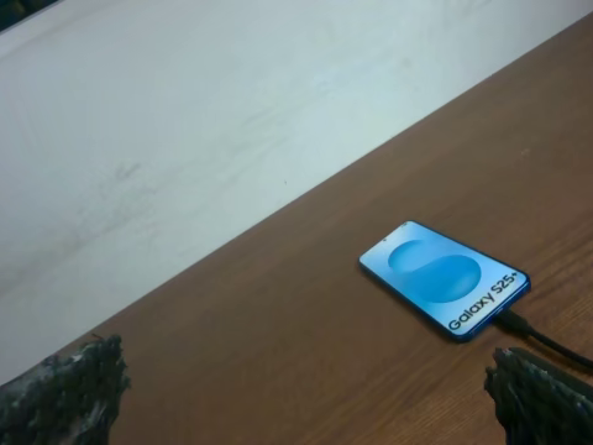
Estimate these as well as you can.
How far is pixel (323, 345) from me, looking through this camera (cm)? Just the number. 35.4
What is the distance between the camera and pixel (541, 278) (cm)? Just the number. 29.6
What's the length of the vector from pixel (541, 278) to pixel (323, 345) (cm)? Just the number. 18.6
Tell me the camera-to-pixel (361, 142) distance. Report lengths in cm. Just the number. 65.2
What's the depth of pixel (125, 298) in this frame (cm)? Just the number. 62.7
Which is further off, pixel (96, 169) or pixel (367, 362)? pixel (96, 169)
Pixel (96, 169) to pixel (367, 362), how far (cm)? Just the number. 44.8
